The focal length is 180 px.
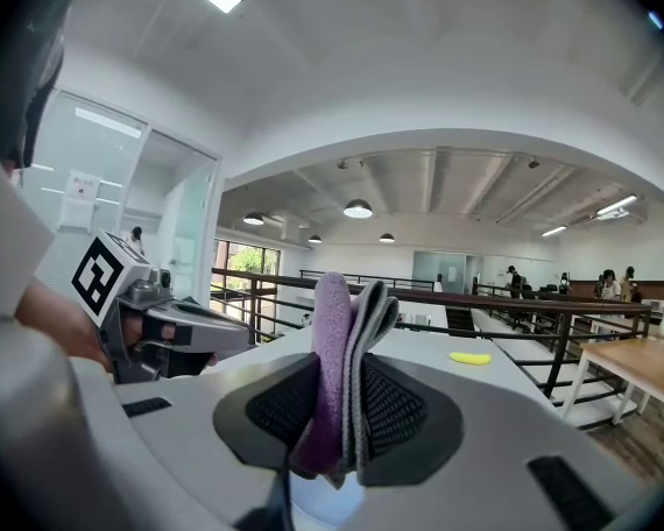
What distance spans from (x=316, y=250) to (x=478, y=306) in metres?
6.961

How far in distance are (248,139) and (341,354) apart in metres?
2.859

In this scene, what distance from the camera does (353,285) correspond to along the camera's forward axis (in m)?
1.251

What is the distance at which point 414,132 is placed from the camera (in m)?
1.067

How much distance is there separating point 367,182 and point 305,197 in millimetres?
2171

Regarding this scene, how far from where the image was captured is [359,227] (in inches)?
270.87

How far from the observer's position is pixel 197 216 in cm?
183.8

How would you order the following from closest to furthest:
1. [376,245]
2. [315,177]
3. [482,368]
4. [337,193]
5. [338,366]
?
[338,366] < [482,368] < [315,177] < [337,193] < [376,245]

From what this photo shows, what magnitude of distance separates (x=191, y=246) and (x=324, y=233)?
19.169ft

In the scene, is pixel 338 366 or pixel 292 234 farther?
pixel 292 234

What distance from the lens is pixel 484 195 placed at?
11.674ft

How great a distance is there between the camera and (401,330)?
37.91 inches

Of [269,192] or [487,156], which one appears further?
[269,192]

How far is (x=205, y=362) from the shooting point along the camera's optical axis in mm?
150

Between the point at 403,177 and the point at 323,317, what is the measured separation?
509.5cm

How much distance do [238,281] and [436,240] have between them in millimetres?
7222

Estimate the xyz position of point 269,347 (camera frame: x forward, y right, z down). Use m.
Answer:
(0.648, -0.251, 0.326)

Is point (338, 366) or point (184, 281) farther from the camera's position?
point (184, 281)

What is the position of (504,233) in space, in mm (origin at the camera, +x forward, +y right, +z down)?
(4633, 6178, -1196)

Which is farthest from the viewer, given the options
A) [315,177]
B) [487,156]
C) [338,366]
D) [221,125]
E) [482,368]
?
[315,177]

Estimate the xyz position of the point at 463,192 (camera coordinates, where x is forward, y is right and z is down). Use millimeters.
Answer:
(4170, 3798, -2165)

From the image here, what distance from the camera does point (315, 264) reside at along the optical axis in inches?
298.73

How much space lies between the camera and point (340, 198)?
18.096 feet
